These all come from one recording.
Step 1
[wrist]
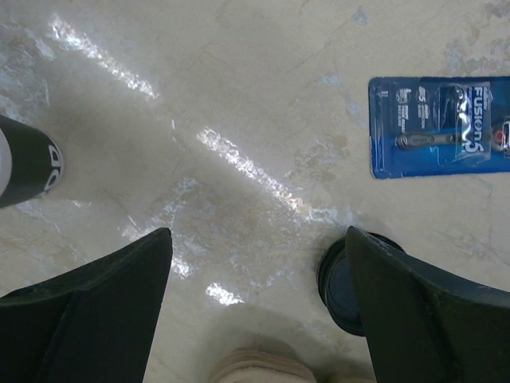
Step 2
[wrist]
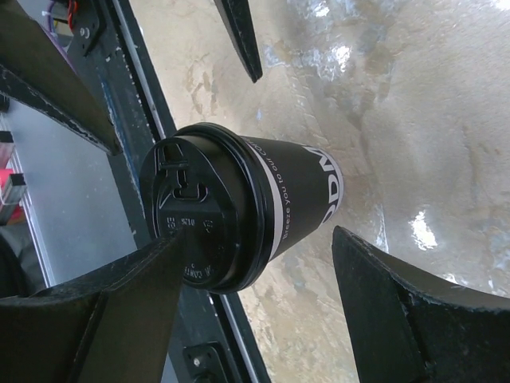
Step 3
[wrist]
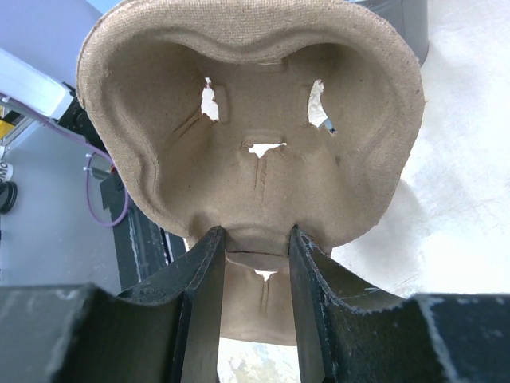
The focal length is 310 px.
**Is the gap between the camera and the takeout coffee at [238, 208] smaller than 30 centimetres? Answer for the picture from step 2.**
Yep.

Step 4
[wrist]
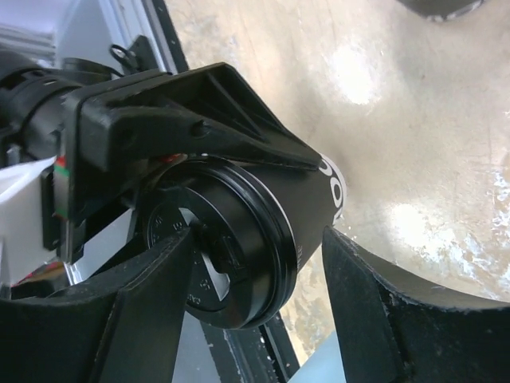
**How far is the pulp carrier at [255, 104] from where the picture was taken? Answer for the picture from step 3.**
13.5 centimetres.

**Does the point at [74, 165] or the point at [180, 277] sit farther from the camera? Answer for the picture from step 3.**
The point at [74, 165].

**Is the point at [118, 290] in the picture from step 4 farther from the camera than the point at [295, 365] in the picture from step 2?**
Nope.

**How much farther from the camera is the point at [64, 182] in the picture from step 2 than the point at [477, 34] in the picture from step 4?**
33.6 centimetres.

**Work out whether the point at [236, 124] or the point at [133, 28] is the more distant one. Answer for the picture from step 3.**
The point at [236, 124].

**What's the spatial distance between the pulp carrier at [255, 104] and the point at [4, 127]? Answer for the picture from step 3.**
107.7 centimetres.

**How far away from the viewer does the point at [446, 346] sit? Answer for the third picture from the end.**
5.9 centimetres.

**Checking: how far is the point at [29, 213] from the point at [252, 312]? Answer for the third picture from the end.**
67.9 centimetres.

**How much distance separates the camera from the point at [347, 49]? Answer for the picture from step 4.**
28.0 centimetres.

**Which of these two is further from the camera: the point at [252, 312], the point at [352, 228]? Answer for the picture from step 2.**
The point at [252, 312].

